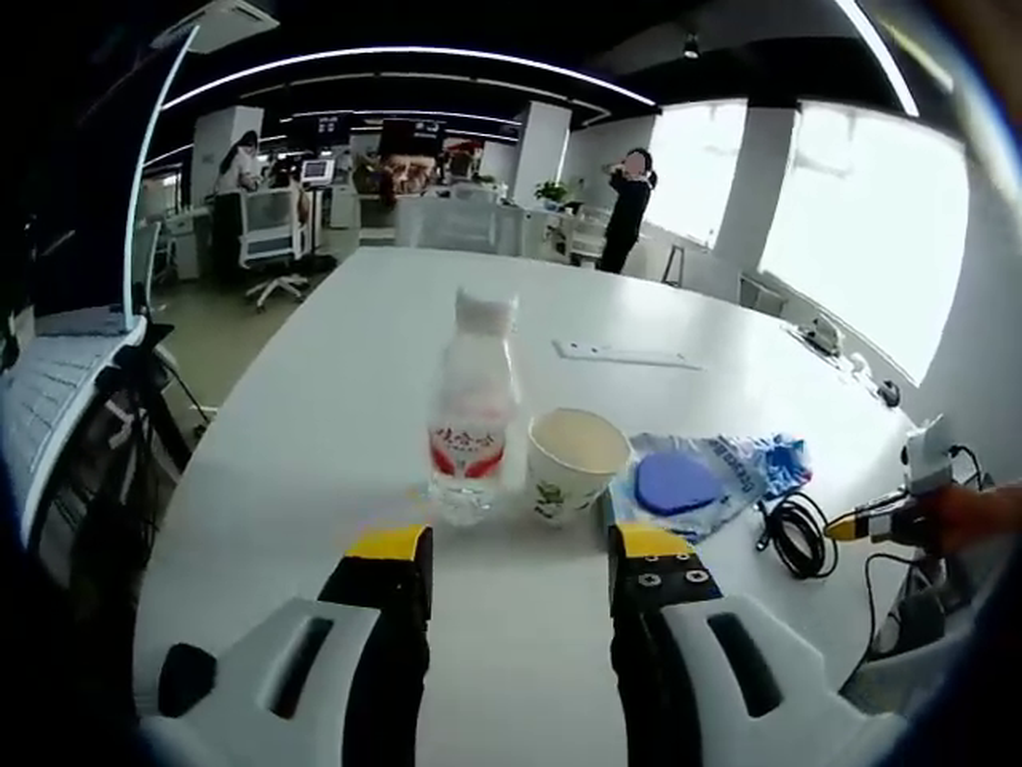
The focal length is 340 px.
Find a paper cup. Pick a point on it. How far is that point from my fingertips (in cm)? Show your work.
Where the fingertips would meet: at (514, 511), depth ≈ 12.4 cm
Paper cup: at (577, 448), depth ≈ 25.8 cm
Forward = object depth - fingertip depth = 25.8 - 12.4 = 13.4 cm
Right of the fingertips ≈ 4.6 cm
Down from the fingertips ≈ 0.2 cm
Distance = √(forward² + right² + down²) = √(13.4² + 4.6² + 0.2²) = 14.2 cm
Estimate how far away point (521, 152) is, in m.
4.81
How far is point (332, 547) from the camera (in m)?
0.20
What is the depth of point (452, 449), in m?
0.19
